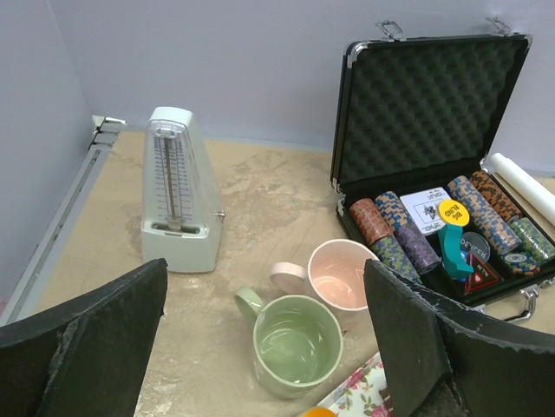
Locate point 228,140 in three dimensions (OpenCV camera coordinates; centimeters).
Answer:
(-9.9, -12.8, 61.2)

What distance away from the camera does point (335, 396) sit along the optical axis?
367mm

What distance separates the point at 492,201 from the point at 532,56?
0.741 feet

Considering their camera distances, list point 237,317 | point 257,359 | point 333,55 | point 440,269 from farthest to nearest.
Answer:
point 333,55 > point 440,269 > point 237,317 > point 257,359

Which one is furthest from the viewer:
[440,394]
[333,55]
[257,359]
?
[333,55]

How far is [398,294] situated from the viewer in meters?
0.105

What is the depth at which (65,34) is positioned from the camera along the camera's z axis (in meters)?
0.505

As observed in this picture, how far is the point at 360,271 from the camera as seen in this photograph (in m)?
0.410

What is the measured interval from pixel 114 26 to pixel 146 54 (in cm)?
5.5

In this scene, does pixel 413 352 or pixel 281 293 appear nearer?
pixel 413 352

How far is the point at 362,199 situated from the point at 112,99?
1.526 ft

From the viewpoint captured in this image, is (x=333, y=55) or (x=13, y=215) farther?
(x=333, y=55)

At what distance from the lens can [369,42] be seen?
402 millimetres

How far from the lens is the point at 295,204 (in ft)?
1.752

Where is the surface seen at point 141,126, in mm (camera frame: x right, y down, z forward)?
(-263, -158, 627)

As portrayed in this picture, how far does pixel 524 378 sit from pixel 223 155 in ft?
1.834

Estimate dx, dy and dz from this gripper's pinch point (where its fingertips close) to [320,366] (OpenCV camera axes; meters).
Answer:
(0.049, 0.144, 0.218)

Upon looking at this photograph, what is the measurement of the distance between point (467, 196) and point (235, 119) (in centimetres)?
41.4

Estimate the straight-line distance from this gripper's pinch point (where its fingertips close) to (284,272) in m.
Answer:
0.230

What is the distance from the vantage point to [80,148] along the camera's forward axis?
0.574m

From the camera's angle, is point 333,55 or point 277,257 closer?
point 277,257

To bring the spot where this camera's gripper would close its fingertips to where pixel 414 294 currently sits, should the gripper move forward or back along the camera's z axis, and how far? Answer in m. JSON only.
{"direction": "back", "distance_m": 0.049}

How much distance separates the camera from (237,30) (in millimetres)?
495

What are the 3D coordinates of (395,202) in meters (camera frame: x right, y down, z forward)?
(0.167, -0.012, 0.500)

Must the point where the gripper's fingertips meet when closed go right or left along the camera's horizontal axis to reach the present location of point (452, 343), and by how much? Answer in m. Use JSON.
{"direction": "right", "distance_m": 0.045}

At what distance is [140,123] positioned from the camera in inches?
24.66

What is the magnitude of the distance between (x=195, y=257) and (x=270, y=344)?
0.138m
